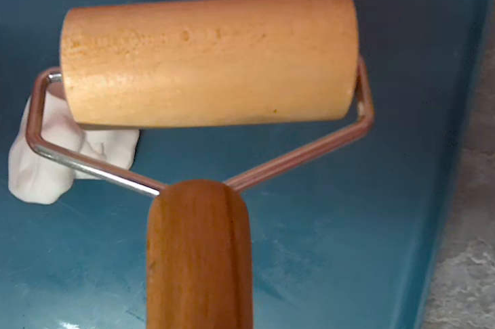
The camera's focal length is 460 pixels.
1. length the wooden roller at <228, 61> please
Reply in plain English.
Around 93 mm, longest side.
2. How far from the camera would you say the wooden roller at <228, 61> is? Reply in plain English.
It's about 142 mm away.
